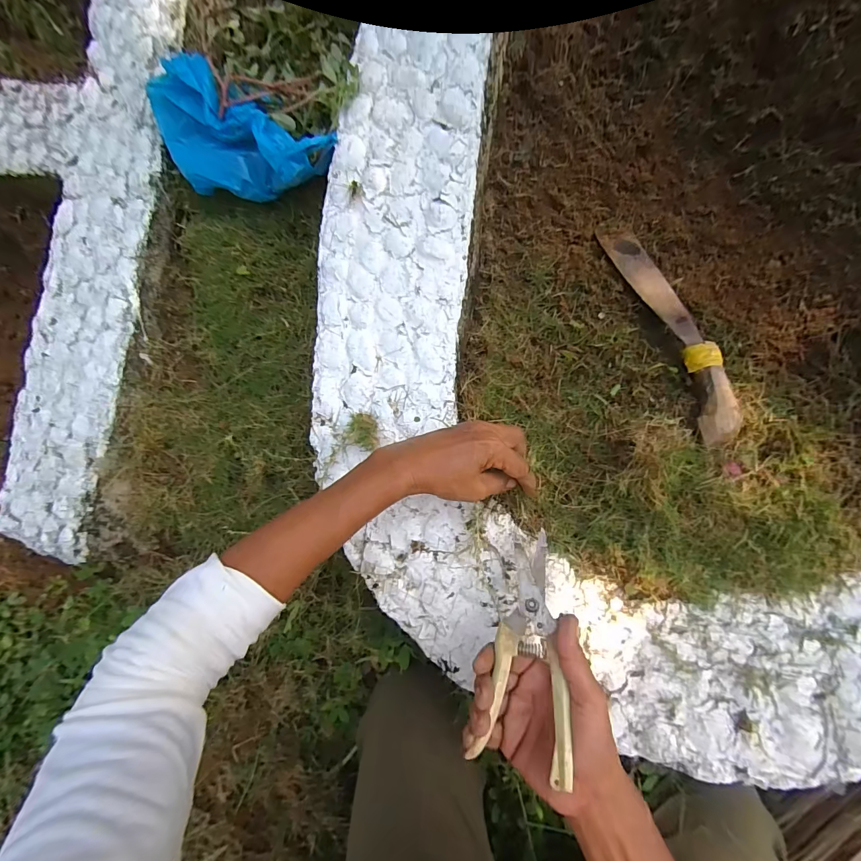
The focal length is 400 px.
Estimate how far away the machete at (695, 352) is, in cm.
46.1
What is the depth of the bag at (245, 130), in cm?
49.4
